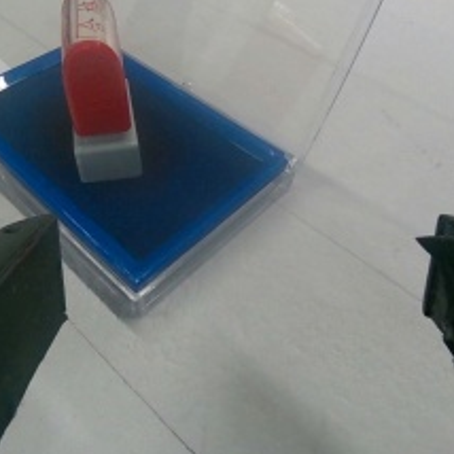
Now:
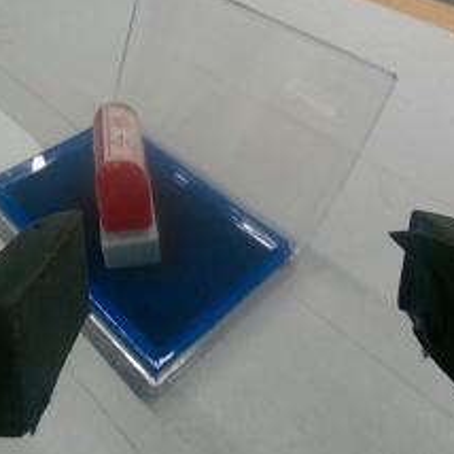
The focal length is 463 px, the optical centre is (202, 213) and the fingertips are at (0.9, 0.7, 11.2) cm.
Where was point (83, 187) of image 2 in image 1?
[56, 102]
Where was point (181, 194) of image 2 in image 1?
[163, 108]
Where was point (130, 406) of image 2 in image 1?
[109, 327]
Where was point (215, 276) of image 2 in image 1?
[202, 190]
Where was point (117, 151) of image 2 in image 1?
[87, 33]
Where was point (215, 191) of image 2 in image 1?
[201, 105]
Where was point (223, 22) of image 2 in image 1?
out of view
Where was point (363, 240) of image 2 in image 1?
[364, 156]
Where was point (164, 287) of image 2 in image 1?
[146, 201]
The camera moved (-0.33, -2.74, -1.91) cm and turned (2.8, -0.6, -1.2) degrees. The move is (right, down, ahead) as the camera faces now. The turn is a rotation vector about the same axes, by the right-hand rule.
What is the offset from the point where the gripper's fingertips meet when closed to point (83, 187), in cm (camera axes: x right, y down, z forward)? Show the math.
Match in image 1: (56, 102)
Lens distortion: small
With the camera's turn undone = (56, 102) rotated by (-2.8, 0.6, 1.2) degrees = (65, 123)
Parallax in y = 123 - 187 = -64 px
Pixels from centre = 123 - 213 = -90 px
Depth = (focal length * move down - pixels from centre * move ahead) / parallax = (463 * (-2.74) - (-90) * (-1.91)) / (-64) = (-1268.62 - 171.9) / (-64) = -1440.52 / (-64) = 22.5 cm
Right of the camera = (x - centre x) * depth / focal length = (83 - 202) * 22.5 / 463 = -5.8 cm
Down from the camera = (y - centre y) * depth / focal length = (187 - 213) * 22.5 / 463 = -1.3 cm
Offset = (right, down, depth) - fingertips = (-5.8, -1.3, 22.5) - (0.9, 0.7, 11.2) = (-6.7, -2.0, 11.3) cm
Between the fingers? no
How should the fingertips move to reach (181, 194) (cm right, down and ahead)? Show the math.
Match in image 1: (163, 108)
Lens distortion: small
With the camera's turn undone = (163, 108) rotated by (-2.8, 0.6, 1.2) degrees = (170, 131)
Parallax in y = 131 - 194 = -63 px
Pixels from centre = 131 - 213 = -82 px
Depth = (focal length * move down - pixels from centre * move ahead) / parallax = (463 * (-2.74) - (-82) * (-1.91)) / (-63) = (-1268.62 - 156.62) / (-63) = -1425.24 / (-63) = 22.6 cm
Right of the camera = (x - centre x) * depth / focal length = (181 - 202) * 22.6 / 463 = -1.0 cm
Down from the camera = (y - centre y) * depth / focal length = (194 - 213) * 22.6 / 463 = -0.9 cm
Offset = (right, down, depth) - fingertips = (-1.0, -0.9, 22.6) - (0.9, 0.7, 11.2) = (-1.9, -1.6, 11.4) cm
Between the fingers? no
